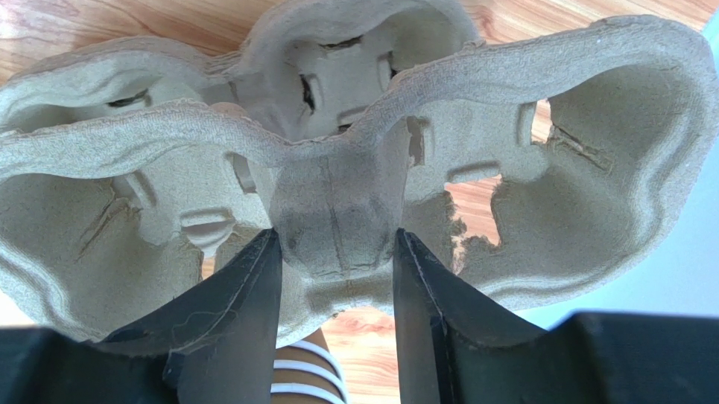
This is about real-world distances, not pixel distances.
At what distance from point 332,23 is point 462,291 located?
5.59 inches

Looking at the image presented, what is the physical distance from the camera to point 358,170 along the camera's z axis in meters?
0.126

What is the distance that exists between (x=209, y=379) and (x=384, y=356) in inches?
14.26

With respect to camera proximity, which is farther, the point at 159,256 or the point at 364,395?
the point at 364,395

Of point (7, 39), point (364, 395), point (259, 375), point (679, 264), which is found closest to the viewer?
point (259, 375)

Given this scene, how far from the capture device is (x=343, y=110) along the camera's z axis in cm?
24.0

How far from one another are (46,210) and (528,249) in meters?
0.159

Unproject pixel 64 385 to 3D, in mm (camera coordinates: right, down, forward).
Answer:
(-23, 15, 37)

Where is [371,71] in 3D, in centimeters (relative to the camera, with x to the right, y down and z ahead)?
(0.6, -6.4, 23.4)

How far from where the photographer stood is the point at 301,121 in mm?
232

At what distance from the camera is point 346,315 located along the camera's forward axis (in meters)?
0.374

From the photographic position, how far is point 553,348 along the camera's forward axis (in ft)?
0.133

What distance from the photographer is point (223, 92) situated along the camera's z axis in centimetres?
19.7

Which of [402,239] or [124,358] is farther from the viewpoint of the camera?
[402,239]

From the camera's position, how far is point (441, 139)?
169 mm

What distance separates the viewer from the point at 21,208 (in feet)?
0.444

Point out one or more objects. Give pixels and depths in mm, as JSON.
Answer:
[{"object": "pulp cup carrier", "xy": [579, 107], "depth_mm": 157}]

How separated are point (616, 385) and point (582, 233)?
0.145 metres
